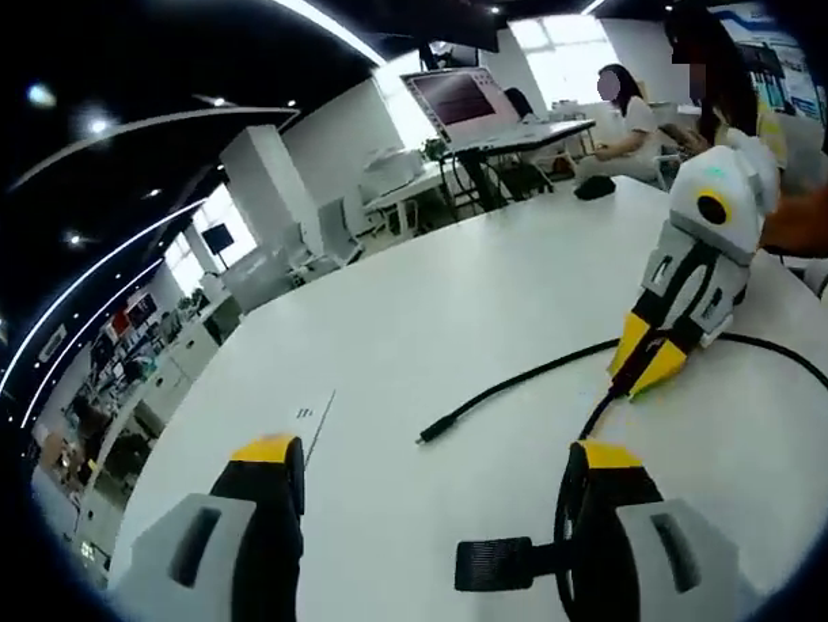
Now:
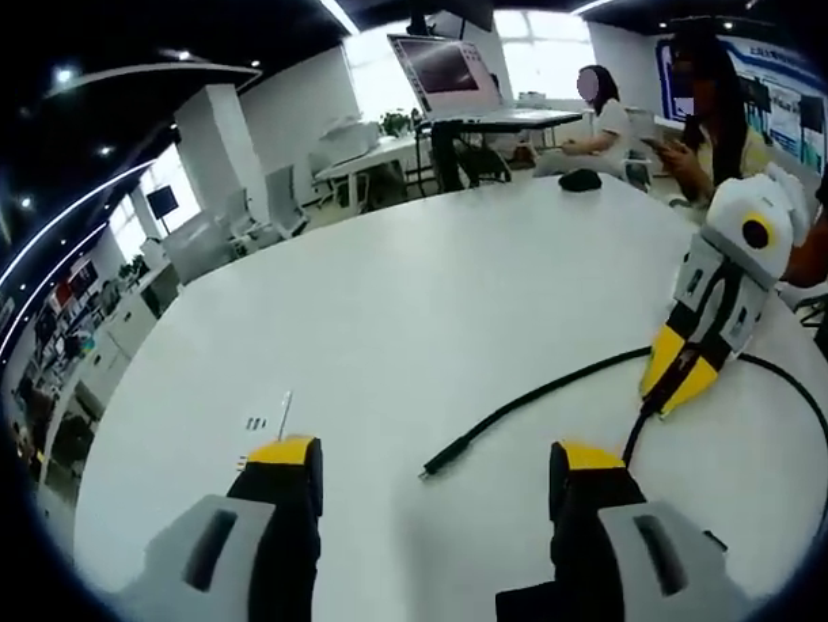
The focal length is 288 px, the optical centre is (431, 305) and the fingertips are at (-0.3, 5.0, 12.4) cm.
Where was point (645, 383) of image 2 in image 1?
[613, 367]
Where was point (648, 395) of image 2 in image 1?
[614, 378]
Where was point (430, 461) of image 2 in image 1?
[426, 430]
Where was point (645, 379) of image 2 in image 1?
[613, 364]
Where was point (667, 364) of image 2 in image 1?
[631, 349]
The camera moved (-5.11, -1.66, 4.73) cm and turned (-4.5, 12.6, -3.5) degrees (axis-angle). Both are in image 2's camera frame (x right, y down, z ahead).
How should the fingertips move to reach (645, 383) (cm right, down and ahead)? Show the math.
Same point in image 1: (613, 367)
Lens distortion: too large to triangulate
Estimated depth ≈ 15.1 cm
Right of the camera ≈ 14.6 cm
Down from the camera ≈ 5.3 cm
Offset = (right, down, depth) - fingertips = (14.6, 5.3, 15.1) - (-0.3, 5.0, 12.4) = (14.9, 0.3, 2.7) cm
Is that point where the fingertips would close? no
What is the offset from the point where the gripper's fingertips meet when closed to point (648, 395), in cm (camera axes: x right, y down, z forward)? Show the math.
Same point in image 1: (614, 378)
Lens distortion: too large to triangulate
Estimated depth ≈ 14.6 cm
Right of the camera ≈ 14.6 cm
Down from the camera ≈ 6.1 cm
Offset = (right, down, depth) - fingertips = (14.6, 6.1, 14.6) - (-0.3, 5.0, 12.4) = (14.9, 1.1, 2.2) cm
Is that point where the fingertips would close? no
